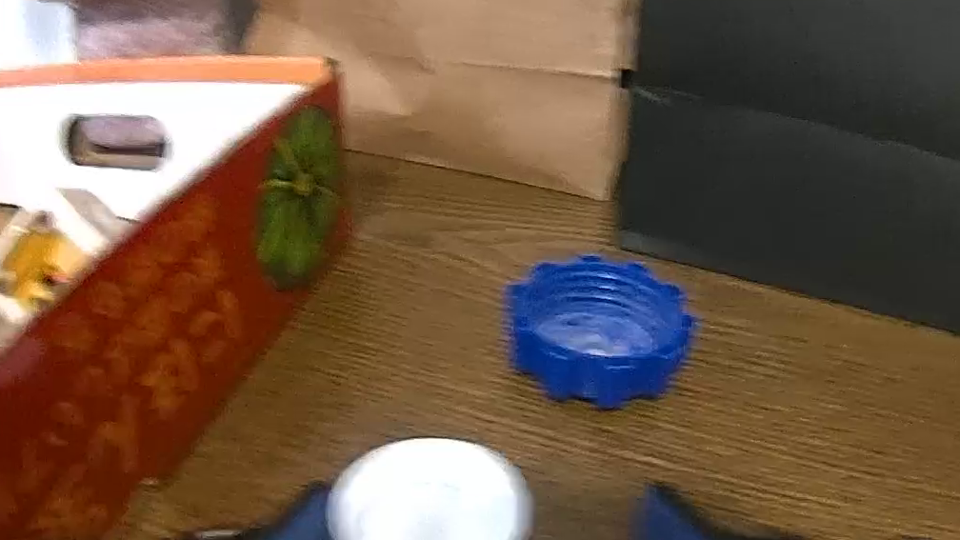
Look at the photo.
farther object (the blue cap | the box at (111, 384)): The blue cap.
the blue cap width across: 5.1 cm.
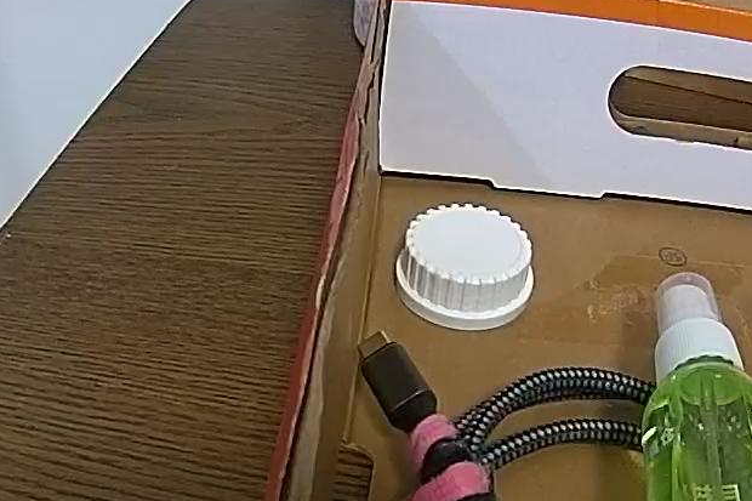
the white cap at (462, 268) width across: 3.8 cm.
